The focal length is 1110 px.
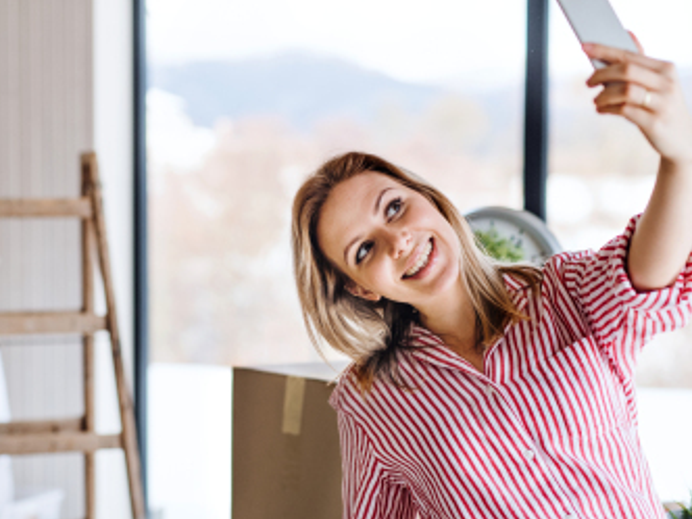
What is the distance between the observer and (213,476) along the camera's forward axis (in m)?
3.94

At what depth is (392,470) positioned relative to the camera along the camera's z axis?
1.26 metres

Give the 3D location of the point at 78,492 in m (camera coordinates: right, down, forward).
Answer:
(-0.94, 0.82, 3.83)

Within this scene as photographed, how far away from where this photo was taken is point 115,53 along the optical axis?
3.88 meters

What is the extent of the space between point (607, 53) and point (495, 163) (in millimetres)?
2708

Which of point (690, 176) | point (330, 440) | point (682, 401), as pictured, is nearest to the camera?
point (690, 176)

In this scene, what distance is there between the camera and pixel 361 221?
1267mm

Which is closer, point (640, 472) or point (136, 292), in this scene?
point (640, 472)

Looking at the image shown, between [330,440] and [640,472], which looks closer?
[640,472]

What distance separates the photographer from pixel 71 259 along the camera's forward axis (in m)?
3.77

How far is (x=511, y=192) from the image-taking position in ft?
12.1

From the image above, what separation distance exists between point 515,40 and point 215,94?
1.05 m

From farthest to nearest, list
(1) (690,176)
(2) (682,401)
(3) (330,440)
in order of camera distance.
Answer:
(2) (682,401), (3) (330,440), (1) (690,176)

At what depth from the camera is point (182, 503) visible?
397cm

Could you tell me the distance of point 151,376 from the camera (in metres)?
4.00

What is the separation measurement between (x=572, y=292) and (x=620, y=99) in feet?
1.01

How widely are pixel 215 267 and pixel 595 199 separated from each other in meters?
1.31

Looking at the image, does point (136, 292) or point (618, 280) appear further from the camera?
point (136, 292)

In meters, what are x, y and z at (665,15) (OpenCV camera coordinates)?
(0.98, -0.75, 3.56)

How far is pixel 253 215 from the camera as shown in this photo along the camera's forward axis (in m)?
3.91

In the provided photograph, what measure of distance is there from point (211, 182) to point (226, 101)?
0.95 ft

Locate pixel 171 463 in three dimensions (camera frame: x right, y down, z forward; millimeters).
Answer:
(-629, 739, 3970)

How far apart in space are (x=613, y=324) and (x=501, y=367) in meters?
0.13
